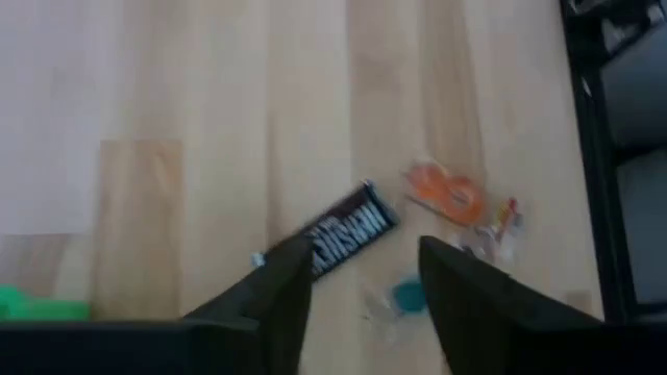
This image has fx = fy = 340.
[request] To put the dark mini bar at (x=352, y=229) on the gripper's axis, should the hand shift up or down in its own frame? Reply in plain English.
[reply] In the gripper's own frame, the vertical direction toward the dark mini bar at (x=352, y=229) is down.
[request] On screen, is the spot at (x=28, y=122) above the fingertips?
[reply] Yes.
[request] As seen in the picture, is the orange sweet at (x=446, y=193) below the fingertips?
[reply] No.
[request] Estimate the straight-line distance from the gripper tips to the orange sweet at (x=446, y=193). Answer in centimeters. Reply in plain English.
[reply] The straight-line distance between the gripper tips and the orange sweet at (x=446, y=193) is 9.6 centimetres.
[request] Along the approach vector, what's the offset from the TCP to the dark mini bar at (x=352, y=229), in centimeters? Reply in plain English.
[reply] The approach depth from the fingertips to the dark mini bar at (x=352, y=229) is about 6.0 centimetres.
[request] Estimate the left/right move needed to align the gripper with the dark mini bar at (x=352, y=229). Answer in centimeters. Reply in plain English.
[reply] Taken left-right from the claw, the dark mini bar at (x=352, y=229) is located 0.2 centimetres to the left.
